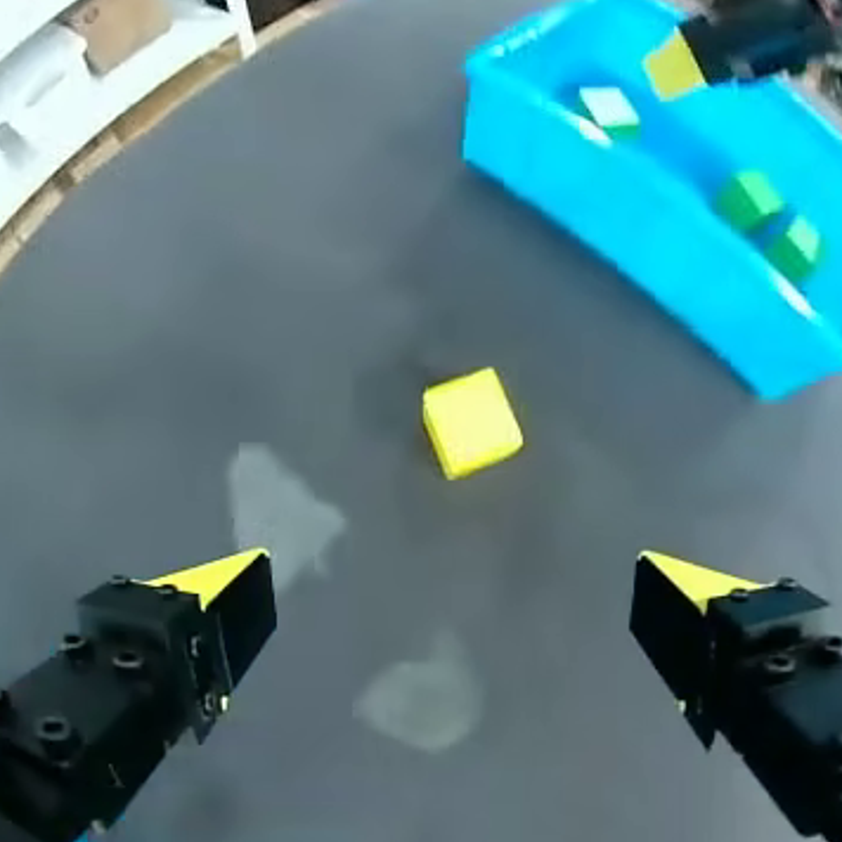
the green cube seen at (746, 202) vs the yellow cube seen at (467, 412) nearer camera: the yellow cube
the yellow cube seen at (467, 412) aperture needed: 3.2 cm
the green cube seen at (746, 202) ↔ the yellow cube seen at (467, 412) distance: 20.8 cm
